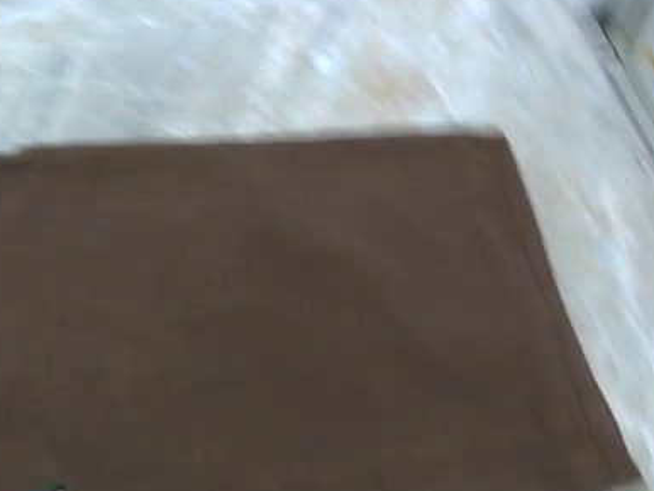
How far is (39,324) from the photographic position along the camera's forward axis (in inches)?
11.85

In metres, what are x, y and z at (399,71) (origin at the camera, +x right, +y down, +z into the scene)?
(0.046, -0.109, 0.422)

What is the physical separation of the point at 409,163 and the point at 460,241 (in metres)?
0.058

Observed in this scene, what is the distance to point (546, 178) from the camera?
380 mm

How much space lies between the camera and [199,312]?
31.1cm

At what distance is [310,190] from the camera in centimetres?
36.0

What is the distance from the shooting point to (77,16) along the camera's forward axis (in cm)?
42.5

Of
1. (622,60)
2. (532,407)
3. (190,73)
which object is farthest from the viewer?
(622,60)

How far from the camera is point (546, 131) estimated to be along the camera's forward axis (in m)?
0.403

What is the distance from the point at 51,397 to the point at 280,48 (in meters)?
0.251

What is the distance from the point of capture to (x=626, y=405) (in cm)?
30.1

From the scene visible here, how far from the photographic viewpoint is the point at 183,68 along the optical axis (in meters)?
0.406

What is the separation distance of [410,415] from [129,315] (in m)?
0.135

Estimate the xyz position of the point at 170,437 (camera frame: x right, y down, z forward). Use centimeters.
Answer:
(-6.5, 8.0, 27.6)

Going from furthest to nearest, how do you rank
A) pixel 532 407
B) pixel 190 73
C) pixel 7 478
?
1. pixel 190 73
2. pixel 532 407
3. pixel 7 478

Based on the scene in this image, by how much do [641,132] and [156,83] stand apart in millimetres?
303

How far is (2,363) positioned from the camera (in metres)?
0.289

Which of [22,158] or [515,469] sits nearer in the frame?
[515,469]

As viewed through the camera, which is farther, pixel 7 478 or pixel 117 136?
pixel 117 136

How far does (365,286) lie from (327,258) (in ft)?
0.080

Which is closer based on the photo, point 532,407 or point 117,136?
point 532,407

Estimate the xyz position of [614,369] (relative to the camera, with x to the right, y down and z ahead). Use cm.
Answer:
(13.8, 6.0, 31.1)

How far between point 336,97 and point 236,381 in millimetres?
191
